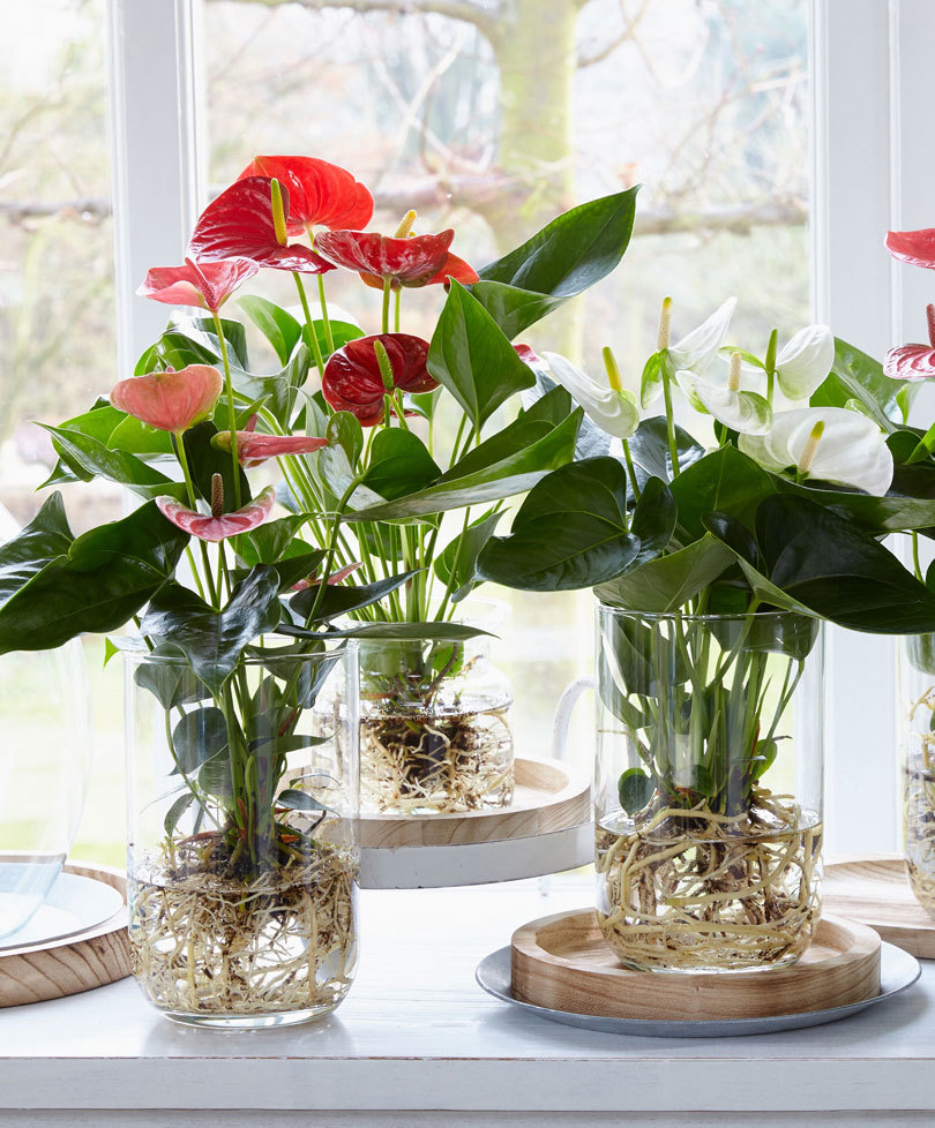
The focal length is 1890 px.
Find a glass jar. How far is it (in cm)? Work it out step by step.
Pixel: (245, 834)
Edge pixels: (241, 1024), (248, 647)
Apparent span = √((248 − 241)² + (1024 − 647)²) = 377 px
True span ≈ 24.1 cm
Depth = focal length × true span / apparent span = 1890 × 24.1 / 377 = 120.8 cm
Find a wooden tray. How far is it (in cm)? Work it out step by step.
Pixel: (685, 995)
Edge pixels: (511, 971), (879, 978)
Apparent span = √((879 − 511)² + (978 − 971)²) = 368 px
True span ≈ 23.9 cm
Depth = focal length × true span / apparent span = 1890 × 23.9 / 368 = 122.7 cm
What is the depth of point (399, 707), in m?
1.353
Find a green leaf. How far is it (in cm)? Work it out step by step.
Pixel: (484, 475)
Edge pixels: (350, 519), (574, 441)
Apparent span = √((574 − 350)² + (519 − 441)²) = 237 px
True span ≈ 14.0 cm
Depth = focal length × true span / apparent span = 1890 × 14.0 / 237 = 111.6 cm
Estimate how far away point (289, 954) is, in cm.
120.8
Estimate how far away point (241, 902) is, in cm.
118.8
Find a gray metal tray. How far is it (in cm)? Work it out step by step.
Pixel: (891, 984)
Edge pixels: (486, 991), (912, 984)
Apparent span = √((912 − 486)² + (991 − 984)²) = 426 px
True span ≈ 28.5 cm
Depth = focal length × true span / apparent span = 1890 × 28.5 / 426 = 126.4 cm
